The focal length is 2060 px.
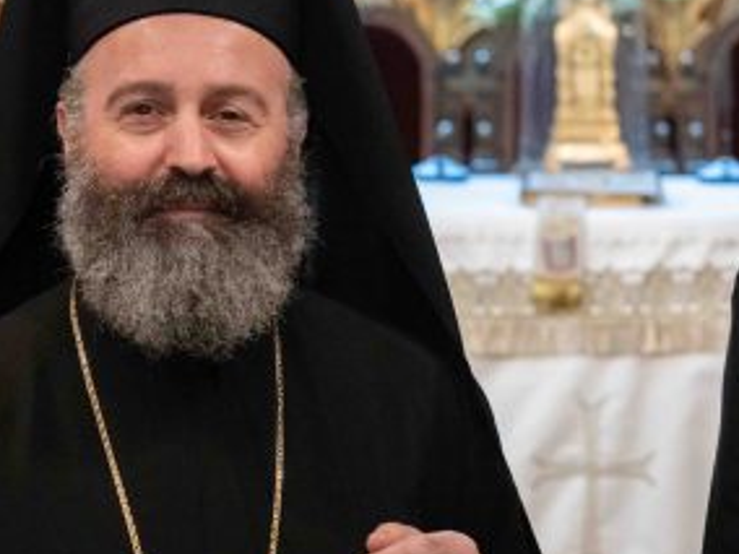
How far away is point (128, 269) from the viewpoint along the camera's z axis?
260 centimetres

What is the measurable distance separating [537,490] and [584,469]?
0.16 m

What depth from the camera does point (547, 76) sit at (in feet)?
25.6

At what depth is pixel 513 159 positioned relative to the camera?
10642 millimetres

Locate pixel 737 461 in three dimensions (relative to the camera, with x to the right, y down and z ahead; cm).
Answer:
(46, 23, 253)

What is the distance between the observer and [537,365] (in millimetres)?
6215

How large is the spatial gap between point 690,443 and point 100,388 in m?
3.75

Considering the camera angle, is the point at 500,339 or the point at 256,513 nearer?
the point at 256,513

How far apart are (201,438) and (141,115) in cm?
43

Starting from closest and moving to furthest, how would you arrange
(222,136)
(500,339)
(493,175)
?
(222,136), (500,339), (493,175)

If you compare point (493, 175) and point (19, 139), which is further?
point (493, 175)

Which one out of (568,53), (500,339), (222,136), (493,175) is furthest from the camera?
(493,175)

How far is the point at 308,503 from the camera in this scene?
270 centimetres

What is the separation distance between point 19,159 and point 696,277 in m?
3.82

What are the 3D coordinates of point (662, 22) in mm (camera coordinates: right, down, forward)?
(1532, -1339, 10727)

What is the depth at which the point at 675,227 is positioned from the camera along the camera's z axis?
20.6 ft

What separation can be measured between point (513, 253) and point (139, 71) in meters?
3.71

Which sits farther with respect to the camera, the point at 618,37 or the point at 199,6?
the point at 618,37

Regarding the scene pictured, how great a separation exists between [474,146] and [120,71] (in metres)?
8.24

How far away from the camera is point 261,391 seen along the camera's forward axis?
2.76 metres

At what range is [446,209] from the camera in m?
6.47

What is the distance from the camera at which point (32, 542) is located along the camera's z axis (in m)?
2.60

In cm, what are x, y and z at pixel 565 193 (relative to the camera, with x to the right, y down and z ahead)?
(65, -27, 675)
